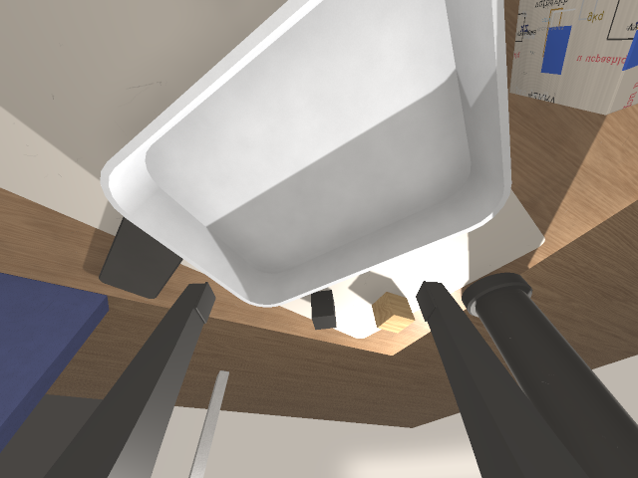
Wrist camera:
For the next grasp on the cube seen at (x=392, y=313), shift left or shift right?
Right
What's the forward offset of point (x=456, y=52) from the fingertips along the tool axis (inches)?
Approximately 5.5 in
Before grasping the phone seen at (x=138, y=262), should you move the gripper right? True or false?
False
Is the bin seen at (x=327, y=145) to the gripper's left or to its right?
Right
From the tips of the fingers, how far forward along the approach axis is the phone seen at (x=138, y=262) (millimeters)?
Approximately 129 mm
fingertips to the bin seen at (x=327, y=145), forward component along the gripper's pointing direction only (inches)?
Approximately 5.5 in
